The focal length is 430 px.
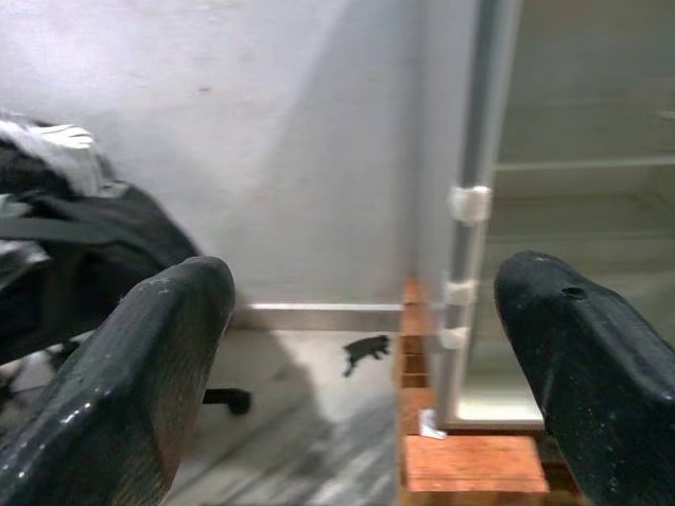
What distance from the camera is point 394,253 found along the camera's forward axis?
3.342 feet

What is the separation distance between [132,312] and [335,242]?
37.35 inches

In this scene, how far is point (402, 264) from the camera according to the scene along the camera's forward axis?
1.03 meters

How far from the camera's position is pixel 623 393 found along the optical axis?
6.1 cm

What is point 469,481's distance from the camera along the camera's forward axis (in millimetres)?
651

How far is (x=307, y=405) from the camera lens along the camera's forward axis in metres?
0.99

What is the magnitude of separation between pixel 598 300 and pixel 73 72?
3.374 feet

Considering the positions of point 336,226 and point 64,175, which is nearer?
point 64,175

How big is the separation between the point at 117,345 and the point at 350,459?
0.92 m

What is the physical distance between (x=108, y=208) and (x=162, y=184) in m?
0.24

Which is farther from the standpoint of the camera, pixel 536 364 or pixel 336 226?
pixel 336 226

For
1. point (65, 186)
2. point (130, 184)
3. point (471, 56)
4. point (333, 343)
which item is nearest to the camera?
point (471, 56)

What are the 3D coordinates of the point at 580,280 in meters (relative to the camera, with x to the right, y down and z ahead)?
(0.046, 0.005, 0.080)

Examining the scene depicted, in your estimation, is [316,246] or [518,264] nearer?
[518,264]

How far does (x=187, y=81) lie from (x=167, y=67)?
0.04m

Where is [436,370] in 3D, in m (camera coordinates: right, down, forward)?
(0.148, 0.176, 0.643)

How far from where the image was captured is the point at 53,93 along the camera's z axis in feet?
2.89

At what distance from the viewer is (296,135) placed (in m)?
0.88

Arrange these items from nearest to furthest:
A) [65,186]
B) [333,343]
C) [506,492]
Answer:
[506,492]
[65,186]
[333,343]

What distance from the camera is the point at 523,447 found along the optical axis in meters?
0.68

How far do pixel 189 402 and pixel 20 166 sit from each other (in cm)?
85.4

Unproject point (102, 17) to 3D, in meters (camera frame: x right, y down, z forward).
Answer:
(-0.428, -0.429, 0.788)

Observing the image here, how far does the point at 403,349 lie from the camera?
2.990 ft
